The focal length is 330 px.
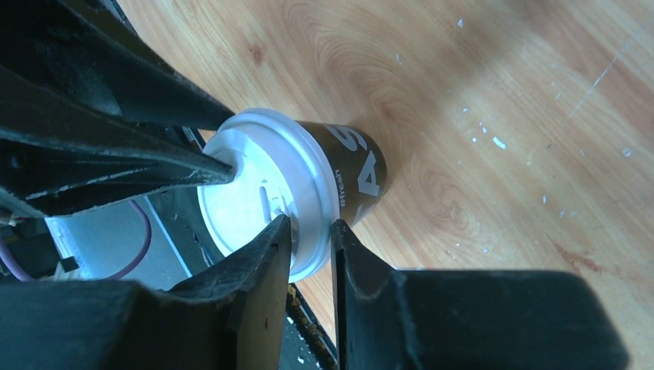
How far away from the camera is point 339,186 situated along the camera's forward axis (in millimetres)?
160

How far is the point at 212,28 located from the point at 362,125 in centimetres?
17.8

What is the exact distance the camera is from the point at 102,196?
150mm

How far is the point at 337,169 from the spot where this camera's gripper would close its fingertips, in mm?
30

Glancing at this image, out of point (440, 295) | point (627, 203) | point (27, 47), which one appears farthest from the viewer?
point (627, 203)

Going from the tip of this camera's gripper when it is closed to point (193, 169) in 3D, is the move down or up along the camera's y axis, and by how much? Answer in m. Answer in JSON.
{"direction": "up", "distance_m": 0.024}

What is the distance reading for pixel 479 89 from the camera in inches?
7.29

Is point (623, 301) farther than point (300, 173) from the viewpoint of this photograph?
Yes

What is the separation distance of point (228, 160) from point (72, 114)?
2.65 inches

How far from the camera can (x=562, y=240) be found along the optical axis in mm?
177

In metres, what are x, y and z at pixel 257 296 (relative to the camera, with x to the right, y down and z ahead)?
(-0.017, 0.029, 0.084)

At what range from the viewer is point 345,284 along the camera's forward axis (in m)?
0.076

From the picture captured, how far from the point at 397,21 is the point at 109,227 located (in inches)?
21.60

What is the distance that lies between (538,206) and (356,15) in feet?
0.531

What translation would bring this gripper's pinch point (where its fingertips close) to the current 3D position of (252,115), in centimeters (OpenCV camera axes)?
(-2.7, -5.0, 0.6)

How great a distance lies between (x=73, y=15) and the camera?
0.373 feet

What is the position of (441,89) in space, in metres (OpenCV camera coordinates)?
(0.070, -0.056, 0.197)

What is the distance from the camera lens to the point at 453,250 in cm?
21.4

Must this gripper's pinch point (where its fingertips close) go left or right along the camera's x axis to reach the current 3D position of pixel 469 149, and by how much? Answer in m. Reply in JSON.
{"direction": "right", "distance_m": 0.092}

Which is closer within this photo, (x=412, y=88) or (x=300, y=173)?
(x=300, y=173)

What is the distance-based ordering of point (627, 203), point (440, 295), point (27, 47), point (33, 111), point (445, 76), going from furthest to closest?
point (445, 76), point (627, 203), point (27, 47), point (33, 111), point (440, 295)

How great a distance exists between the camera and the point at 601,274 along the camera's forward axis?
0.557 ft

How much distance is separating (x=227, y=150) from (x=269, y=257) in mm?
78

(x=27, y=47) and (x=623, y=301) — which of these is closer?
(x=27, y=47)

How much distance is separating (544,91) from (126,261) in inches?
22.99

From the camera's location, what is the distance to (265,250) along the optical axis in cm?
10.2

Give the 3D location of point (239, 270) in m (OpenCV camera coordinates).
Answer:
(-0.022, 0.023, 0.086)
